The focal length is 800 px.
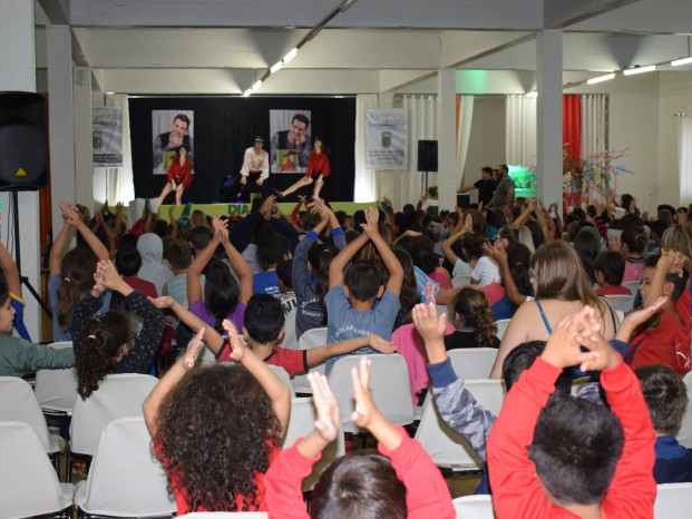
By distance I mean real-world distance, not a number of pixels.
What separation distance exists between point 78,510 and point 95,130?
10357 mm

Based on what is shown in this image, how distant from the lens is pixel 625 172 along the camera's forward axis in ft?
63.4

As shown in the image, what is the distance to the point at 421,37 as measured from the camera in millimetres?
13587

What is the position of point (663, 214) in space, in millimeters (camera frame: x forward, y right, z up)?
(8834, 3520, 500)

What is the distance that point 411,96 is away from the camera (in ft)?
59.4

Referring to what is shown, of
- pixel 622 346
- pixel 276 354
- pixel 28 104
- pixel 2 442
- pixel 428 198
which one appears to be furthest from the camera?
pixel 428 198

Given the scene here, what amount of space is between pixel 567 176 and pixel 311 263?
1357 cm

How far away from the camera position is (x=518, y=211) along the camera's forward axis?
1023 centimetres

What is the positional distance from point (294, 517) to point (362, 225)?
2.57 meters

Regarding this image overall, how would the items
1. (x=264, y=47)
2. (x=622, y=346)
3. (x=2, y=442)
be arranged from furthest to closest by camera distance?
(x=264, y=47) > (x=2, y=442) > (x=622, y=346)

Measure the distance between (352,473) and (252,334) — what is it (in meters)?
1.89

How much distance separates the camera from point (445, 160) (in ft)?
43.0

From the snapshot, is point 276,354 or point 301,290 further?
point 301,290

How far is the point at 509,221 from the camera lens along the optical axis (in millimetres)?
10125

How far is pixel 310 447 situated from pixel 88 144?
10862 mm

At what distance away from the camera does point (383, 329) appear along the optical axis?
3816 millimetres

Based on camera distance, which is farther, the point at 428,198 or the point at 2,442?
the point at 428,198

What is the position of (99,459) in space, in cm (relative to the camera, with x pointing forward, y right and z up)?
(281, -86, -70)

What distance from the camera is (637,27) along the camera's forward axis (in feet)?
33.2

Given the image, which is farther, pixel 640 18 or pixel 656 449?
pixel 640 18

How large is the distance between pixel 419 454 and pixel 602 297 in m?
2.07

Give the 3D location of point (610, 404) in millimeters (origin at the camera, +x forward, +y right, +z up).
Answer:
(1849, 612, -337)

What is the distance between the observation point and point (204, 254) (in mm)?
4709
